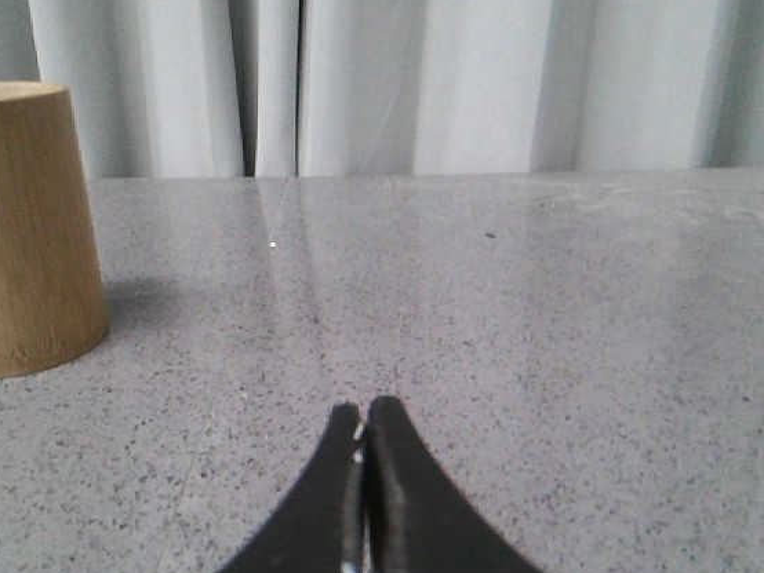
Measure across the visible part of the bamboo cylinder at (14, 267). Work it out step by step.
Physical size ≈ 14.6 cm
Edge pixels: (5, 83), (20, 374)
Size in the image = √((20 − 5)² + (374 − 83)²) = 291 px
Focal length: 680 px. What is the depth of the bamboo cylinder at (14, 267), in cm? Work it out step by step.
Depth = focal length × physical size / size in the image = 680 × 14.6 / 291 = 34.1 cm
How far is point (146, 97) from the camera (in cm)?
67.3
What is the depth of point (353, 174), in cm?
69.2
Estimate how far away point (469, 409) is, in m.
0.296
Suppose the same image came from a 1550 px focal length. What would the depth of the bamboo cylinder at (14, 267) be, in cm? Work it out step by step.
Depth = focal length × physical size / size in the image = 1550 × 14.6 / 291 = 77.8 cm
